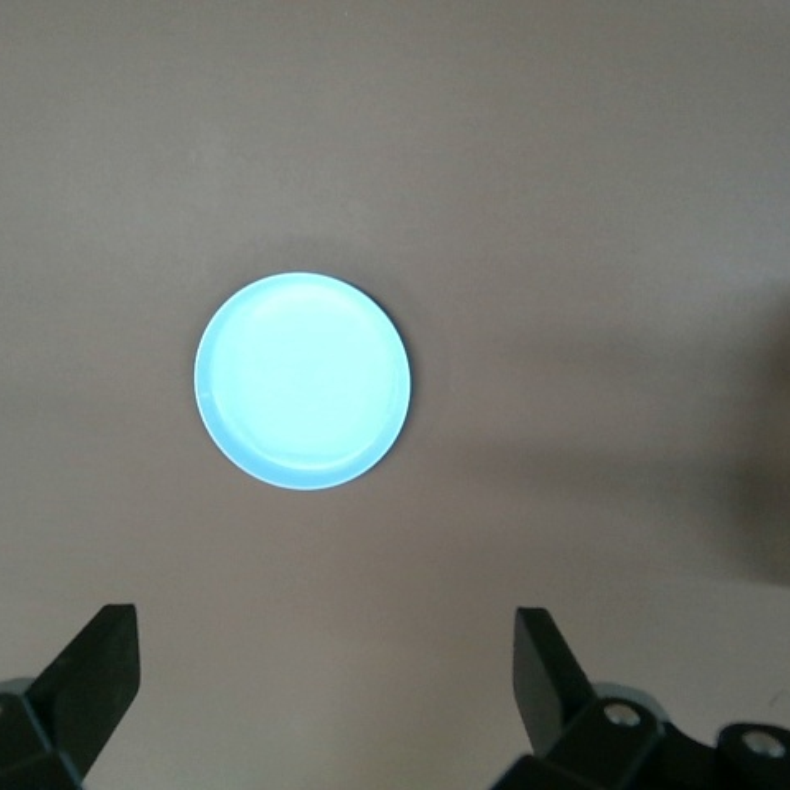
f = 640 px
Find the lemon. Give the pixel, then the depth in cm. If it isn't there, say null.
null
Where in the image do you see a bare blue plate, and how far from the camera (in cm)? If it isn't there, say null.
(302, 379), 55 centimetres
